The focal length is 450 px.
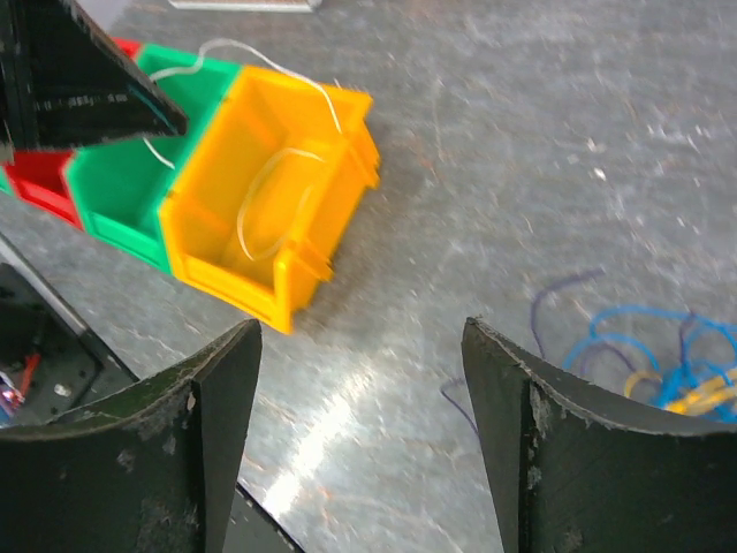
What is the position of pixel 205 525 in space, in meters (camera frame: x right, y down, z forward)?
(-0.035, 0.054, 0.097)

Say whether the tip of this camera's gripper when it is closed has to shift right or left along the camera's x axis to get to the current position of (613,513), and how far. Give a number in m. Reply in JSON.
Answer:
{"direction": "right", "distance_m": 0.037}

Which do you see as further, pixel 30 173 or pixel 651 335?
pixel 30 173

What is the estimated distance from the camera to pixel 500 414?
0.110 metres

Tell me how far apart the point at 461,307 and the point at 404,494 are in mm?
138

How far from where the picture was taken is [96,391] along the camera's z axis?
0.400m

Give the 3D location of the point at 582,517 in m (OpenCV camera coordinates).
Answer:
(0.034, 0.038, 0.070)

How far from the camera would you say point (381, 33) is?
438mm

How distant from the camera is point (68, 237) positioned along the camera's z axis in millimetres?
472

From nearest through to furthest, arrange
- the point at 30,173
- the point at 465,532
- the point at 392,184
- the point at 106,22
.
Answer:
1. the point at 465,532
2. the point at 392,184
3. the point at 30,173
4. the point at 106,22

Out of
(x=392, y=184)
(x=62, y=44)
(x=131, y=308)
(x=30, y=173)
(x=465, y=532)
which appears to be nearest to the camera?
(x=62, y=44)

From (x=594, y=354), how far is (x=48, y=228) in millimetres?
543

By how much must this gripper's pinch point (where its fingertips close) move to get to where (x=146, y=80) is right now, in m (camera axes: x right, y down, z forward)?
(-0.112, -0.120, 0.082)

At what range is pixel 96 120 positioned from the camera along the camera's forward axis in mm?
226

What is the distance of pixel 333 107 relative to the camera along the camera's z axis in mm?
337

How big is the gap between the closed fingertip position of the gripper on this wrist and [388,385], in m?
0.196

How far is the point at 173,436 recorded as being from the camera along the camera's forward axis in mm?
81

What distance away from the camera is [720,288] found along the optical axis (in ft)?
0.961

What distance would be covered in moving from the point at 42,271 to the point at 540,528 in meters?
0.538

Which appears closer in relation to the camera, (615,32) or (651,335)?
(651,335)

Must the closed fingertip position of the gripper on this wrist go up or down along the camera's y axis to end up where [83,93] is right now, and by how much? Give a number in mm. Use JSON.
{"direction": "up", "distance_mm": 107}

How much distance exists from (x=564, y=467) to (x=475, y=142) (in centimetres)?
33.7

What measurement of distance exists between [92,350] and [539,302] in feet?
1.298

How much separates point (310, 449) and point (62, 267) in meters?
0.331

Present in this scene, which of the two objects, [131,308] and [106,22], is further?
[106,22]

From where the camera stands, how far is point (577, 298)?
12.42 inches

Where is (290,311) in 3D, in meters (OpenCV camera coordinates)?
(-0.056, 0.026, 0.335)
